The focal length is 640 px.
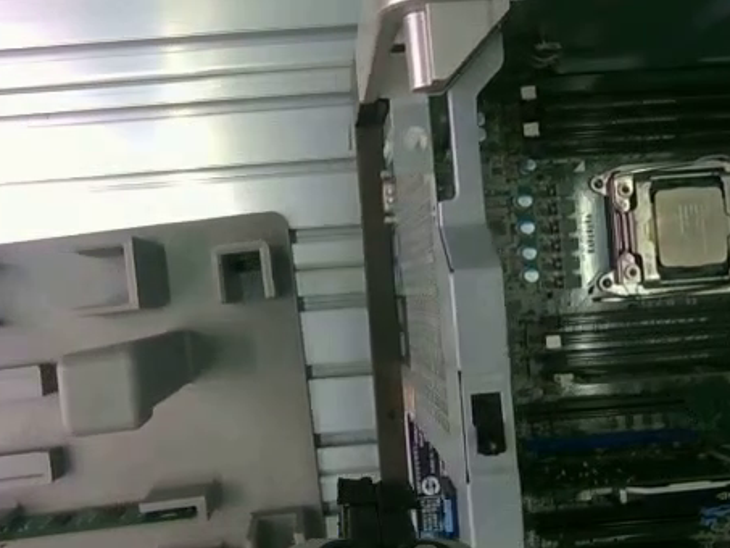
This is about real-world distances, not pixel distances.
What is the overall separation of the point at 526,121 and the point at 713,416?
7.71 inches

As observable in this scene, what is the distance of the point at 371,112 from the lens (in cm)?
33.1

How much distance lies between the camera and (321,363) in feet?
1.210

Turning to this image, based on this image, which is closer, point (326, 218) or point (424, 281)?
point (424, 281)

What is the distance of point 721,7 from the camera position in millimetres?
287

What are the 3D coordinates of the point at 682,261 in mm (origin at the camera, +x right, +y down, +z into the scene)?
(175, -7, 359)

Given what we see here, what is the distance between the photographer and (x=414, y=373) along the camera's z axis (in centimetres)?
30.4

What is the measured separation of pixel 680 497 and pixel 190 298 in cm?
26.3

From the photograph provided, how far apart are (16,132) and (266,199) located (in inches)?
5.97

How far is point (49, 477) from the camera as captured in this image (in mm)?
339

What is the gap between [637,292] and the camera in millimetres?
363

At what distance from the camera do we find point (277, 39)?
1.219ft

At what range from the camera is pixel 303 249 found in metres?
0.370

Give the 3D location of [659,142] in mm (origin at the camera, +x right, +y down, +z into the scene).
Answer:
(166, -74, 365)

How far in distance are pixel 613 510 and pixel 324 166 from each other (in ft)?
0.823

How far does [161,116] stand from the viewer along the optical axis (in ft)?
1.201

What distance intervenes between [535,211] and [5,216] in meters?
0.303

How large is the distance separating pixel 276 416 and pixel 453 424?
16.4cm

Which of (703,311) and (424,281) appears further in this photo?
(703,311)

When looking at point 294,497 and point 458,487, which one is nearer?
point 458,487

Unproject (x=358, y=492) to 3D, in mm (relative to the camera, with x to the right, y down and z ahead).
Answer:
(-2, 55, 161)

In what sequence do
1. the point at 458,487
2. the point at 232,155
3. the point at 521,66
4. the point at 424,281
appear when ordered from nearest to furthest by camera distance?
the point at 458,487, the point at 424,281, the point at 521,66, the point at 232,155

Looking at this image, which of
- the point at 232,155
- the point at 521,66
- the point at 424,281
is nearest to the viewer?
the point at 424,281
